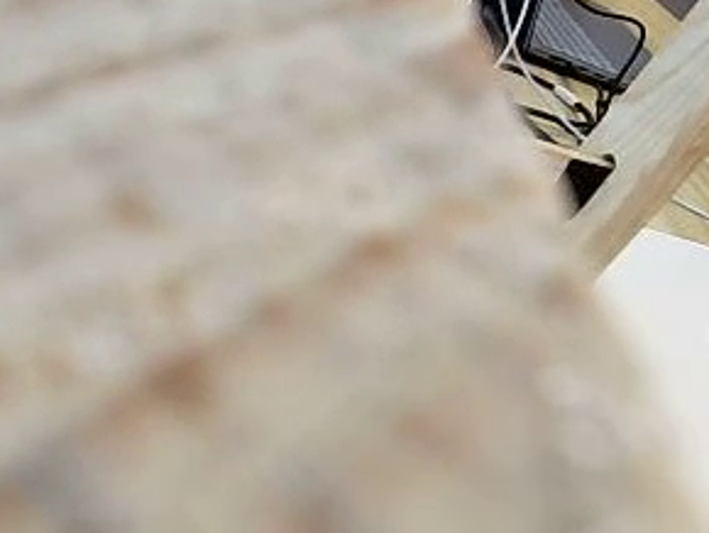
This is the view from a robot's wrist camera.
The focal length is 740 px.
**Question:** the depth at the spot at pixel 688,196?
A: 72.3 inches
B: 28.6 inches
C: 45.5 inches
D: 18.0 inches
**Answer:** B

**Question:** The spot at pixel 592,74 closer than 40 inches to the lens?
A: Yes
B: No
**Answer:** A

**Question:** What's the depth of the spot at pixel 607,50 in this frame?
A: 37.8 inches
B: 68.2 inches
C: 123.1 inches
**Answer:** A

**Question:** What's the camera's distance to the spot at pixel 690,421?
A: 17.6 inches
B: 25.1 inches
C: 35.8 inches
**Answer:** A

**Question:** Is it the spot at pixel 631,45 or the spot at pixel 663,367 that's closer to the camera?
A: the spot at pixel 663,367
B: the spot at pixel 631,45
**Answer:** A

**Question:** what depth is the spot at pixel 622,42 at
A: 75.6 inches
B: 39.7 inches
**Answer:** B

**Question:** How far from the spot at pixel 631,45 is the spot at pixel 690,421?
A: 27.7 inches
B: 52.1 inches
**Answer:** A

